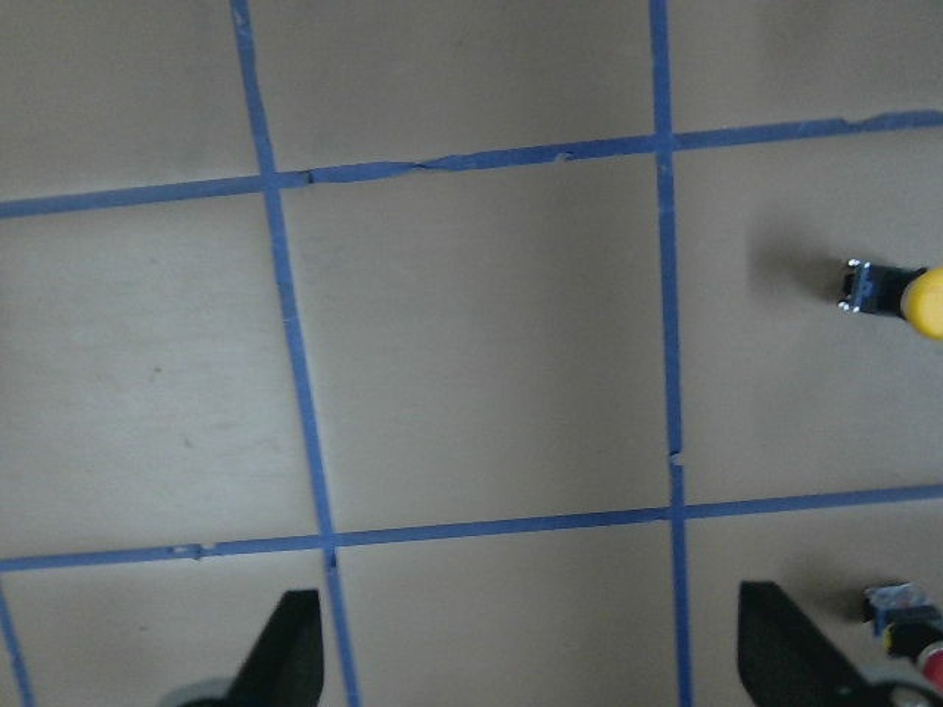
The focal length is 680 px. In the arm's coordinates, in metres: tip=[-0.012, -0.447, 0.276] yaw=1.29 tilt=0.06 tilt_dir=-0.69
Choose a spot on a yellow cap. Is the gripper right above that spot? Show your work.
Yellow cap: pixel (921, 302)
Where the gripper would land: (507, 373)
Offset right in the image ≈ 0.215 m
Offset up in the image ≈ 0.048 m
Image right, in the arm's axes = (cos(yaw), sin(yaw)) = (cos(1.29), sin(1.29)) = (0.277, 0.961)
Image up, in the arm's axes = (-sin(yaw), cos(yaw)) = (-0.961, 0.277)
Move = offset right * image right + offset up * image up = 0.215 * (0.277, 0.961) + 0.048 * (-0.961, 0.277) = (0.013, 0.220) m
Target = tip + move = (-0.012, -0.447) + (0.013, 0.220) = (0.001, -0.227) m
Length of the move = sqrt(0.013^2 + 0.220^2) = 0.220 m
Lined up (within 0.02 m)? 0.220 >= 0.02, so no
